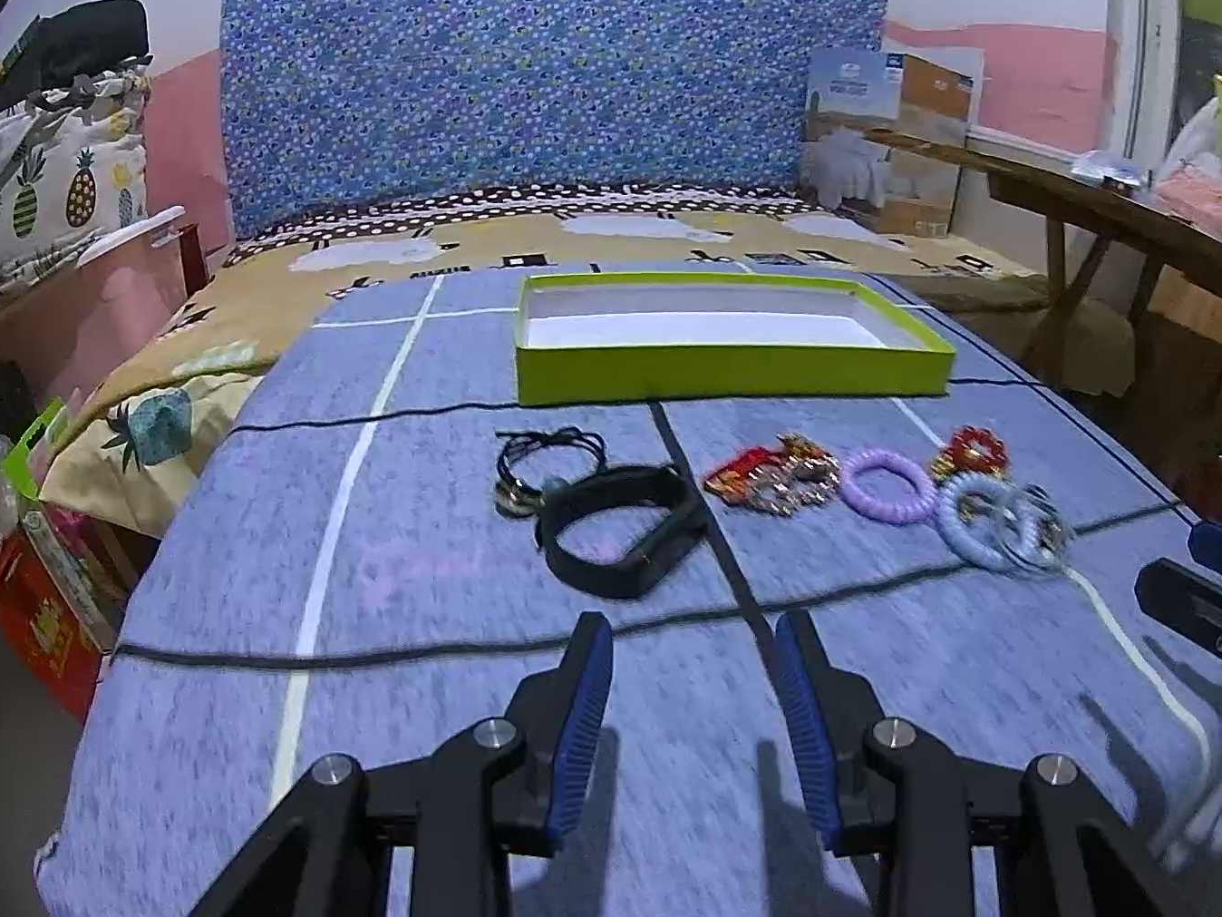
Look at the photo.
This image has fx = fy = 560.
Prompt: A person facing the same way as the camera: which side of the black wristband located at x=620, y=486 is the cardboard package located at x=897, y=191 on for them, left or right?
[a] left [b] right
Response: [b]

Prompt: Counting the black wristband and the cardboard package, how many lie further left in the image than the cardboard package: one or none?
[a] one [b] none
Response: [a]

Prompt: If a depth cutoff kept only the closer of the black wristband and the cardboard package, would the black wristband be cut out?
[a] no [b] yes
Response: [a]

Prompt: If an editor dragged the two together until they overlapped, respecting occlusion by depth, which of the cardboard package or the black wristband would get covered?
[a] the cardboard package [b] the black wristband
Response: [a]

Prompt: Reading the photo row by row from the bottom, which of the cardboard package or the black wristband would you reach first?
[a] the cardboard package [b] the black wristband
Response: [b]

